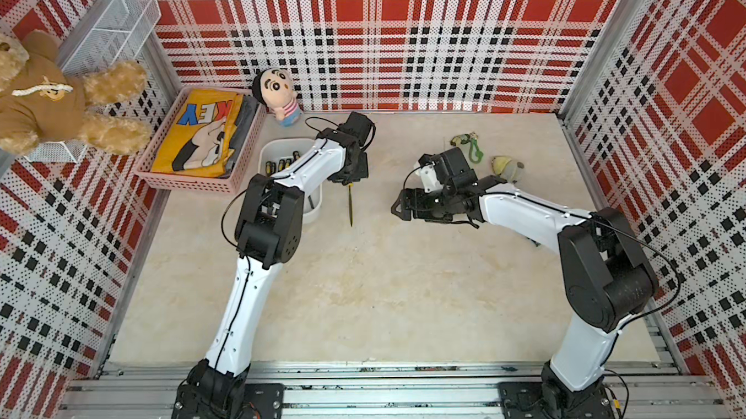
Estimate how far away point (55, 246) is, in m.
0.75
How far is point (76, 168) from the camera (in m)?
0.81
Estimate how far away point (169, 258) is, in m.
0.95
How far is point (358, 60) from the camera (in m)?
1.15
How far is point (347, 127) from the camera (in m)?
0.89
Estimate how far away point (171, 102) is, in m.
1.17
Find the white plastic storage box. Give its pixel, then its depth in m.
(272, 149), 1.079 m
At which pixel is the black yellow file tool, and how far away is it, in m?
(349, 195), 1.047 m
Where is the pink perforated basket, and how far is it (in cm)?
(195, 138), 108.6 cm
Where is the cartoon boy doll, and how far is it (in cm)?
(272, 87), 110.3 cm
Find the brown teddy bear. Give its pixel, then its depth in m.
(30, 96), 0.560 m
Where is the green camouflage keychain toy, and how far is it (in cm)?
(456, 140), 115.5 cm
